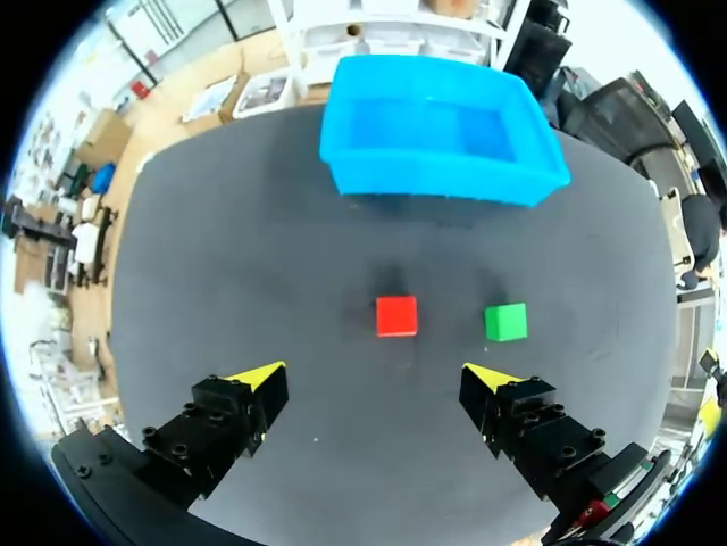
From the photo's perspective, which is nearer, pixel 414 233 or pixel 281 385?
pixel 281 385

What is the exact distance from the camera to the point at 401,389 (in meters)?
0.200

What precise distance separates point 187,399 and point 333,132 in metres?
0.325

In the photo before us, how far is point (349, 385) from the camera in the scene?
20.1 cm

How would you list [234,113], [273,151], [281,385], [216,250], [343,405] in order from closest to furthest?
[281,385] → [343,405] → [216,250] → [273,151] → [234,113]

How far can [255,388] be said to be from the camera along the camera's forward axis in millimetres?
76

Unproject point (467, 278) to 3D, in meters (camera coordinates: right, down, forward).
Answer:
(0.088, 0.000, 0.214)

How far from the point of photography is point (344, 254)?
8.61 inches

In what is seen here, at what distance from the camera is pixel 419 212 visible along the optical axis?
22.4 centimetres

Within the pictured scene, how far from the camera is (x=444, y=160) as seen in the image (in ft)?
0.533

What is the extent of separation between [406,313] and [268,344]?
0.132 metres

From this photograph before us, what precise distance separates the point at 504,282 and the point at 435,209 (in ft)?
0.329

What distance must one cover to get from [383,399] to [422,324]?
78 mm

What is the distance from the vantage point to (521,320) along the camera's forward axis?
18.0 cm

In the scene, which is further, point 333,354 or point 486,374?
point 333,354

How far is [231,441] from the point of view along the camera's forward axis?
0.050 meters

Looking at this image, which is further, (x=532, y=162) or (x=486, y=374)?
(x=532, y=162)

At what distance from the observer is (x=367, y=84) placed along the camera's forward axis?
22.3 cm

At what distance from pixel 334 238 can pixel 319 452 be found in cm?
21.5

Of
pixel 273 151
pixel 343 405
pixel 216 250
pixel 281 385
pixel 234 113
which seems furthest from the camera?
pixel 234 113

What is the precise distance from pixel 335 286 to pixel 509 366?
0.619ft

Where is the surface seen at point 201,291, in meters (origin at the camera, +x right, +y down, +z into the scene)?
(-0.187, 0.014, 0.212)

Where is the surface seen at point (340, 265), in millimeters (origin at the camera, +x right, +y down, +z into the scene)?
(-31, -12, 217)
